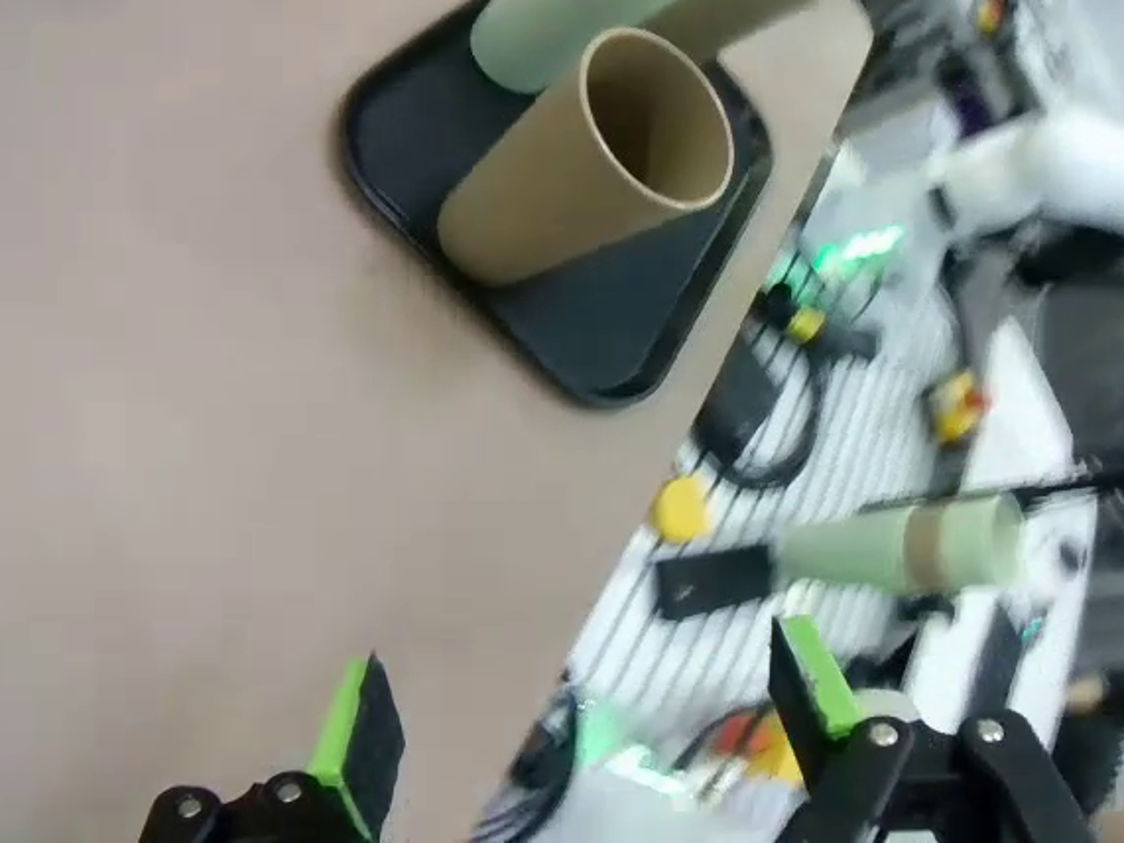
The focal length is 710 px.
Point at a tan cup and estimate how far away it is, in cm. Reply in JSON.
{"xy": [579, 158], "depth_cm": 28.0}
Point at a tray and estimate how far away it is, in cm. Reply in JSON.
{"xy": [601, 322], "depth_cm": 44.3}
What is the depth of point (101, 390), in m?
0.268
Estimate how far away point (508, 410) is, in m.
0.397
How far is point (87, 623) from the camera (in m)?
0.248
